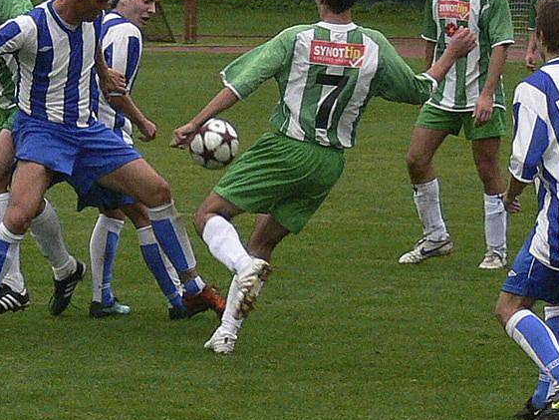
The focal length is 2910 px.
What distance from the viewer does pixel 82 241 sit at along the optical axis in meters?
18.5

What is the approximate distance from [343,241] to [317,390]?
7013 mm

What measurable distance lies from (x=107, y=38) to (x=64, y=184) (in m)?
8.68

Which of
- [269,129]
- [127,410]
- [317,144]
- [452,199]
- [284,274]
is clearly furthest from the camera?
[269,129]

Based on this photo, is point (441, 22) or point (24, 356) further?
point (441, 22)

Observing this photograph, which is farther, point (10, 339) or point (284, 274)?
point (284, 274)

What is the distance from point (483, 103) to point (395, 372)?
4349 mm

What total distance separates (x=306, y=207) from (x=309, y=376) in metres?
1.36

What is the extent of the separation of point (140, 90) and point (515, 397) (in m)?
26.4

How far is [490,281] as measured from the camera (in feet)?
53.5

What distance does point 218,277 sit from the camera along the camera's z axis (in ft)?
54.2

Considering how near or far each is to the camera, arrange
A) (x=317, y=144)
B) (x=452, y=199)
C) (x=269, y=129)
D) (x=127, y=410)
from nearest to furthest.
(x=127, y=410) < (x=317, y=144) < (x=452, y=199) < (x=269, y=129)

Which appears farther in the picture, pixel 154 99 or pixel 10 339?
pixel 154 99

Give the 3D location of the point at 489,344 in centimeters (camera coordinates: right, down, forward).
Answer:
(96, 62, 1333)

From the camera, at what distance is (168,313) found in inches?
577

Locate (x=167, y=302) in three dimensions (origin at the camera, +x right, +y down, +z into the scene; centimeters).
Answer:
(-58, 48, 1510)

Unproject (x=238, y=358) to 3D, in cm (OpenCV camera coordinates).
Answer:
(-18, 65, 1283)

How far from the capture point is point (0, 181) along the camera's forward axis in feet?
47.0

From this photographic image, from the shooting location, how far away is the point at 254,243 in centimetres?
1361

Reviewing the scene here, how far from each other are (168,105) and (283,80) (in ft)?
71.0

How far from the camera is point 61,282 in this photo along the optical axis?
47.4ft

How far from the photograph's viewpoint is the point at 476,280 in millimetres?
16385

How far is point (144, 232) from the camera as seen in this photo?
14609 millimetres
